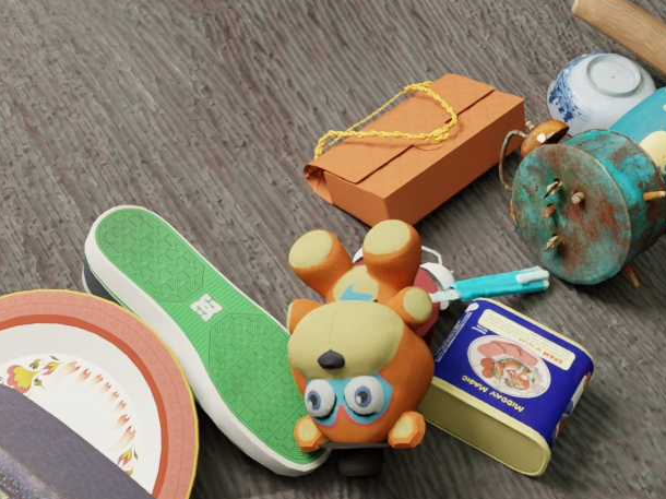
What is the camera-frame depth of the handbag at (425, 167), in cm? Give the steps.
Opposite edges: (339, 209), (517, 95)
True size across the line of sight ~ 18.5 cm
Size in the image = sqrt((517 - 339)**2 + (209 - 95)**2) = 211 px
Focal length ~ 1000 px
Distance from the camera = focal length * true size / size in the image = 1000 * 18.5 / 211 = 87.7 cm
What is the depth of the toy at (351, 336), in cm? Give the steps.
Opposite edges: (389, 219), (398, 448)
True size across the line of sight ~ 16.0 cm
Size in the image = sqrt((398 - 389)**2 + (448 - 219)**2) = 229 px
Distance from the camera = focal length * true size / size in the image = 1000 * 16.0 / 229 = 69.9 cm
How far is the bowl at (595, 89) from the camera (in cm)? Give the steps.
Opposite edges: (554, 119), (630, 58)
True size across the line of sight ~ 9.4 cm
Size in the image = sqrt((630 - 554)**2 + (119 - 58)**2) = 97 px
Distance from the camera = focal length * true size / size in the image = 1000 * 9.4 / 97 = 96.9 cm
